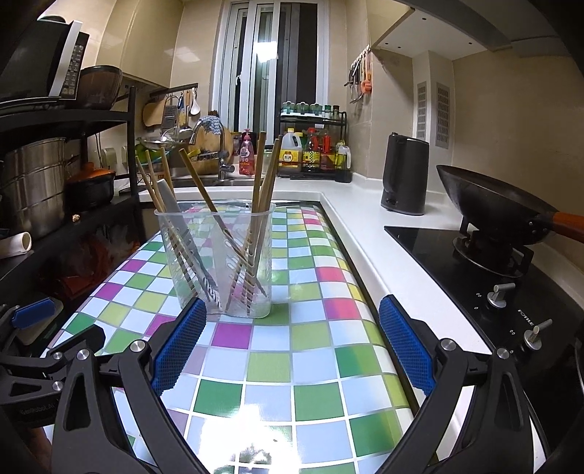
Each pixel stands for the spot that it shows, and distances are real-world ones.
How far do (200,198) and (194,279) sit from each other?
0.66 m

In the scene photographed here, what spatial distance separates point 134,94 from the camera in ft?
2.07

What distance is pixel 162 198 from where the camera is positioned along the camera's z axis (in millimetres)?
236

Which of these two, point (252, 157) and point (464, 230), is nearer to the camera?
point (464, 230)

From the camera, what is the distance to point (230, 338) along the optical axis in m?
0.26

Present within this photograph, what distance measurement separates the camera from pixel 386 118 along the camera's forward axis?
0.84 meters

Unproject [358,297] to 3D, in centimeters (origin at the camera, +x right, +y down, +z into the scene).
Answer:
(11.2, 9.7, 35.0)

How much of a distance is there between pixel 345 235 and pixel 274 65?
140.2 cm

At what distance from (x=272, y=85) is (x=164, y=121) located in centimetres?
78.5

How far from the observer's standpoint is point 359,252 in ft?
1.29

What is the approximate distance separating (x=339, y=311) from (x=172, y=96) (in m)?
1.64

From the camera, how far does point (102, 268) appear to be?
659 millimetres

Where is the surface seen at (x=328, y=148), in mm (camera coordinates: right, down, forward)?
(217, -529, 1221)

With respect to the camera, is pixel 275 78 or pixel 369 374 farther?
pixel 275 78

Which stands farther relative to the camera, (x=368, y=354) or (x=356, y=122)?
(x=356, y=122)

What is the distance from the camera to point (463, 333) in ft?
0.62

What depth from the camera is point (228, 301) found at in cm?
29.4
